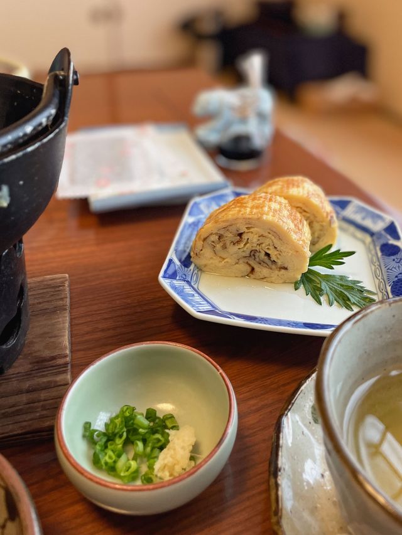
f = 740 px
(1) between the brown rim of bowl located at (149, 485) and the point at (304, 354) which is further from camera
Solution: point at (304, 354)
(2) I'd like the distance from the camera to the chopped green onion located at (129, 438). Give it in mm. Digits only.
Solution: 365
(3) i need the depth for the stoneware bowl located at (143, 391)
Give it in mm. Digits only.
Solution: 392
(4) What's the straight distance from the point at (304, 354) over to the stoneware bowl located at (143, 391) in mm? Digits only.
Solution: 98
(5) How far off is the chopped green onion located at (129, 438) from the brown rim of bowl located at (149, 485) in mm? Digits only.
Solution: 42
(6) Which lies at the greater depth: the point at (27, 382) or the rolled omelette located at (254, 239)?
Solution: rolled omelette located at (254, 239)
